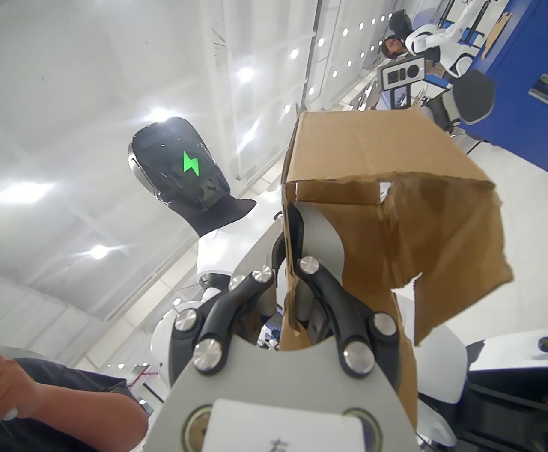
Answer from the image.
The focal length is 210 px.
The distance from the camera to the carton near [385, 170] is eight centimetres.
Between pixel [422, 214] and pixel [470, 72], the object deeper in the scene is pixel [470, 72].
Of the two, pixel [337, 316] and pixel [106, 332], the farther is pixel [106, 332].
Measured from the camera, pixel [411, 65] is thirty centimetres away.
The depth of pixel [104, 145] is two hundred eighty-one centimetres.
